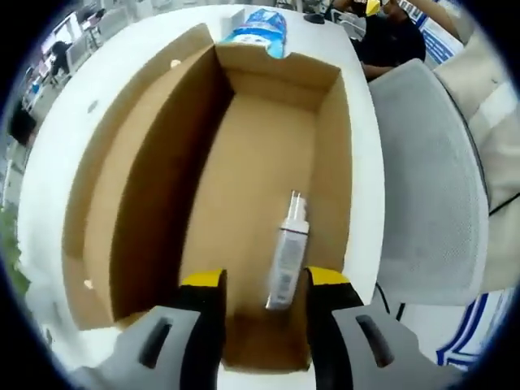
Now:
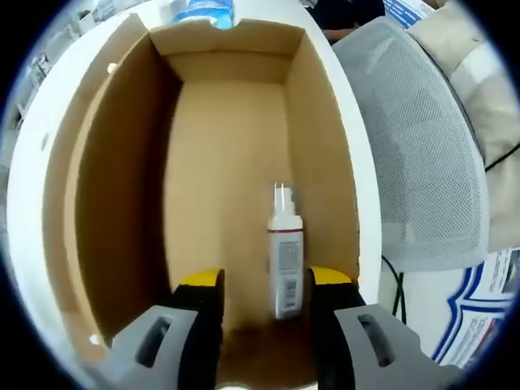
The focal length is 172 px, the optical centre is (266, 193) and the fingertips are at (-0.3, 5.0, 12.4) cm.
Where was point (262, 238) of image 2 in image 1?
[272, 237]
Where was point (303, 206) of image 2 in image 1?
[311, 215]
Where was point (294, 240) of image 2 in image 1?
[299, 241]
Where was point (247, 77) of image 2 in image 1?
[287, 101]
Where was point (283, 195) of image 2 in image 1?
[298, 203]
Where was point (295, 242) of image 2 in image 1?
[299, 244]
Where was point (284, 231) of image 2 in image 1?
[293, 232]
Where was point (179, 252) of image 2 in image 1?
[199, 240]
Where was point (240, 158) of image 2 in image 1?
[269, 168]
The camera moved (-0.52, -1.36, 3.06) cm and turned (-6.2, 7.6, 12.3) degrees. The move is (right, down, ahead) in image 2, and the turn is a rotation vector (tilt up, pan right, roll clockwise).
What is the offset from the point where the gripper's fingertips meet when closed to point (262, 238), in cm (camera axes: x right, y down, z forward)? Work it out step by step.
Match in image 1: (272, 237)
Lens distortion: small
With the camera's turn undone = (272, 237) rotated by (6.2, -7.6, -12.3) degrees = (257, 218)
Shift in y = 218 − 238 = -20 px
Pixels from centre = 218 − 193 = 25 px
Depth = (focal length × move down − pixels from centre × move ahead) ÷ shift = (172 × (-1.36) − 25 × 3.06) ÷ (-20) = (-233.92 − 76.5) ÷ (-20) = -310.42 ÷ (-20) = 15.5 cm
Right of the camera = (x − centre x) × depth ÷ focal length = (262 − 266) × 15.5 ÷ 172 = -0.4 cm
Down from the camera = (y − centre y) × depth ÷ focal length = (238 − 193) × 15.5 ÷ 172 = 4.1 cm
Offset = (right, down, depth) − fingertips = (-0.4, 4.1, 15.5) − (-0.3, 5.0, 12.4) = (-0.1, -0.9, 3.1) cm
Between the fingers? no
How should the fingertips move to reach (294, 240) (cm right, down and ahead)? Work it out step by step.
Match in image 1: (299, 241)
Lens distortion: small
With the camera's turn undone = (299, 241) rotated by (6.2, -7.6, -12.3) degrees = (283, 215)
Shift in y = 215 − 240 = -25 px
Pixels from centre = 215 − 193 = 22 px
Depth = (focal length × move down − pixels from centre × move ahead) ÷ shift = (172 × (-1.36) − 22 × 3.06) ÷ (-25) = (-233.92 − 67.32) ÷ (-25) = -301.24 ÷ (-25) = 12.0 cm
Right of the camera = (x − centre x) × depth ÷ focal length = (294 − 266) × 12.0 ÷ 172 = 2.0 cm
Down from the camera = (y − centre y) × depth ÷ focal length = (240 − 193) × 12.0 ÷ 172 = 3.3 cm
Offset = (right, down, depth) − fingertips = (2.0, 3.3, 12.0) − (-0.3, 5.0, 12.4) = (2.3, -1.7, -0.4) cm
Between the fingers? maybe
